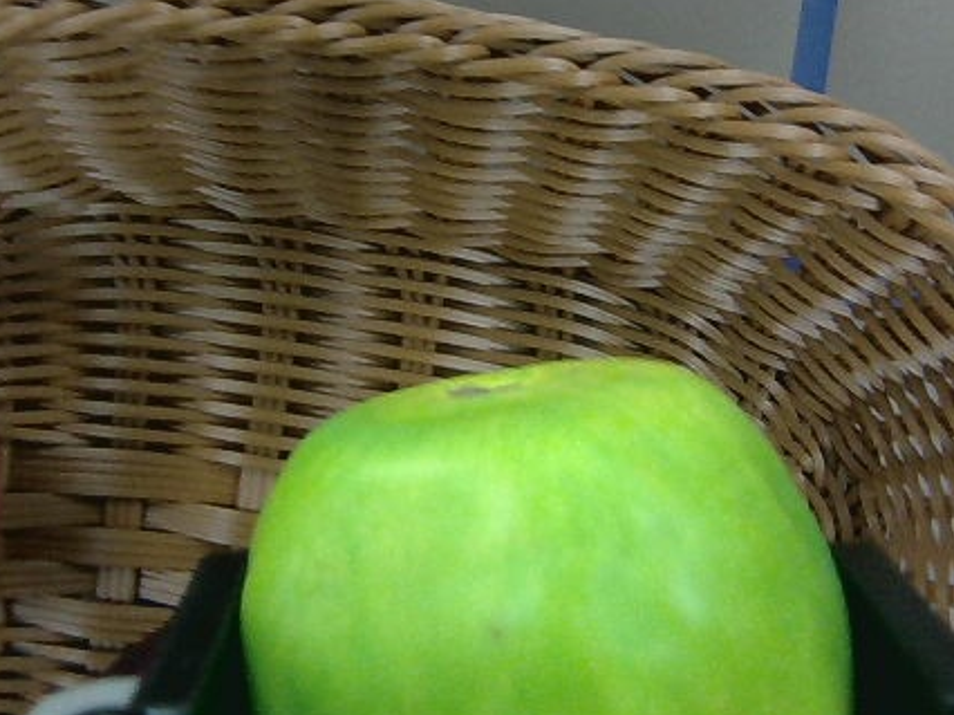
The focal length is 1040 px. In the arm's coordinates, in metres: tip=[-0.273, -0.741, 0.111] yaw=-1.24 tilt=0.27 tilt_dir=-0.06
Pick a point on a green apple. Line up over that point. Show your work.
Green apple: at (547, 554)
Spot straight below the gripper: (535, 583)
Error right in the picture ≈ -0.004 m
Error up in the picture ≈ 0.012 m
Picture right, in the arm's axes = (cos(yaw), sin(yaw)) = (cos(-1.24), sin(-1.24)) = (0.325, -0.946)
Picture up, in the arm's axes = (-sin(yaw), cos(yaw)) = (0.946, 0.325)
Move = error right × picture right + error up × picture up = -0.004 × (0.325, -0.946) + 0.012 × (0.946, 0.325) = (0.010, 0.008) m
Goal = tip + move = (-0.273, -0.741) + (0.010, 0.008) = (-0.263, -0.733) m
Distance to move = √(0.010² + 0.008²) = 0.013 m
Lined up to begin with (within 0.02 m)? 0.013 < 0.02, so yes
